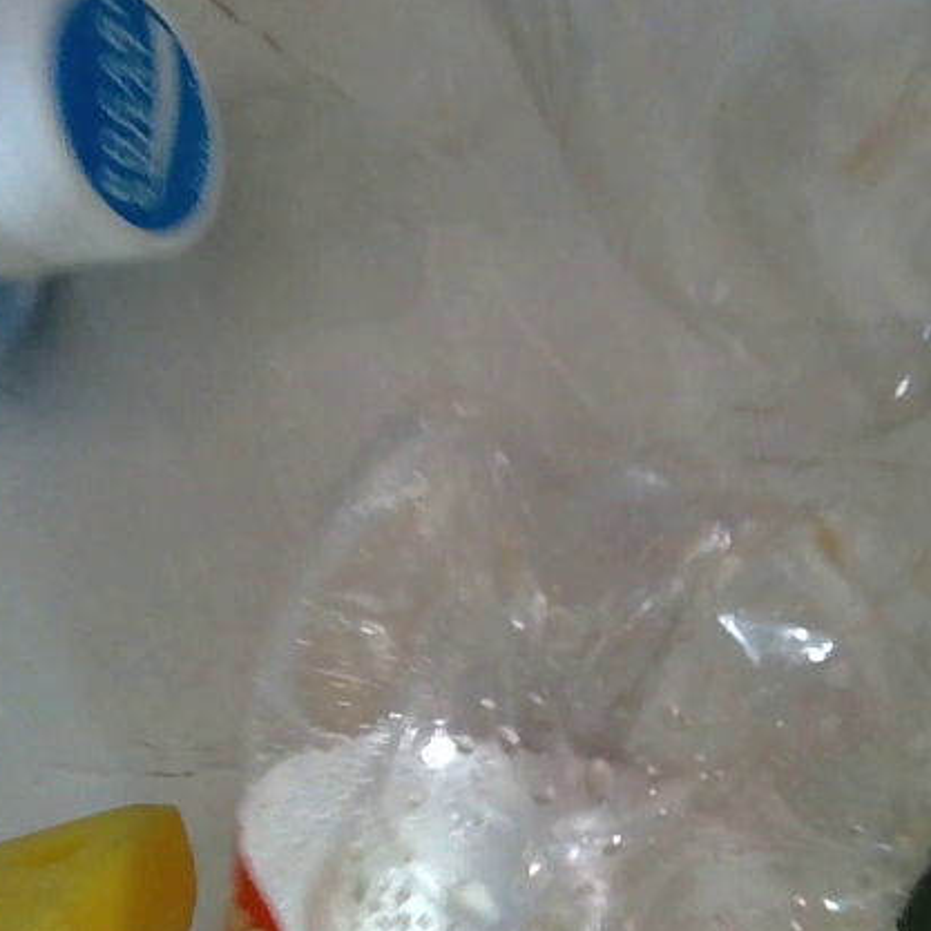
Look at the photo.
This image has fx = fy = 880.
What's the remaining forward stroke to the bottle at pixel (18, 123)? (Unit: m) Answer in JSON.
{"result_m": 0.022}

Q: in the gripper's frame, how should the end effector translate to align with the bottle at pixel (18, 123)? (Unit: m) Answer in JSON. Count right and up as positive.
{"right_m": -0.050, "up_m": 0.069}

